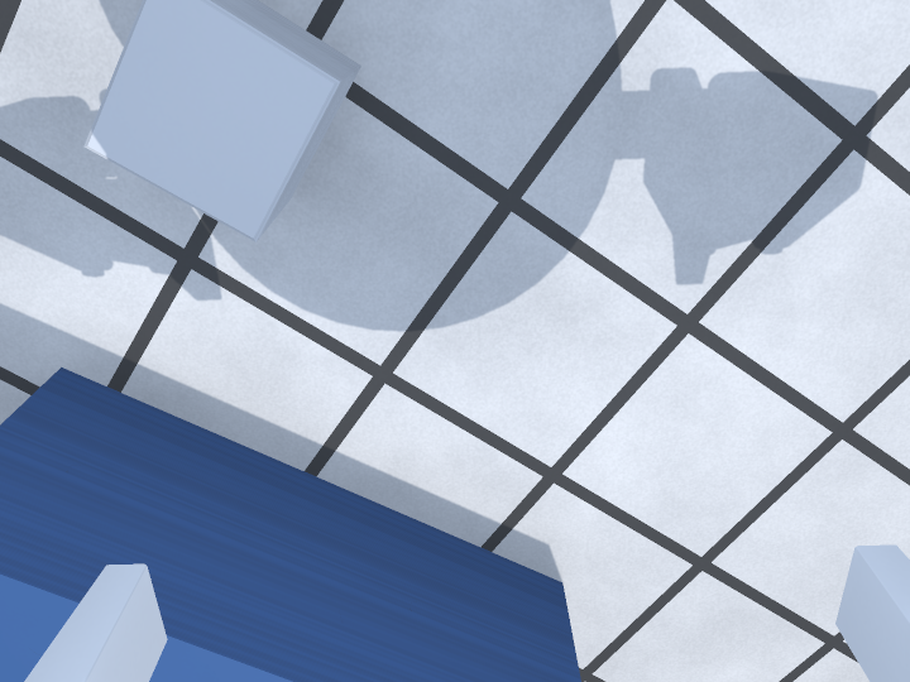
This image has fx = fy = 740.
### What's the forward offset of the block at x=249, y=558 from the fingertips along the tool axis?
4.2 cm.

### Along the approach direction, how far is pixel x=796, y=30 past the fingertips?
7.9 cm.

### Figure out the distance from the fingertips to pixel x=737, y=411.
10.2 cm.

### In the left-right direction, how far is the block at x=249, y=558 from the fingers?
Left by 4.9 cm.

